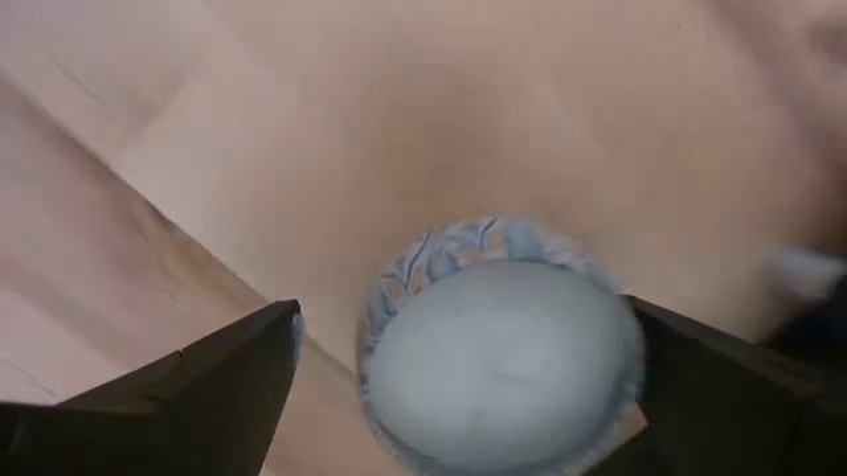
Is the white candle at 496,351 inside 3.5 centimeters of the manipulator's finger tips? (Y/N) Y.
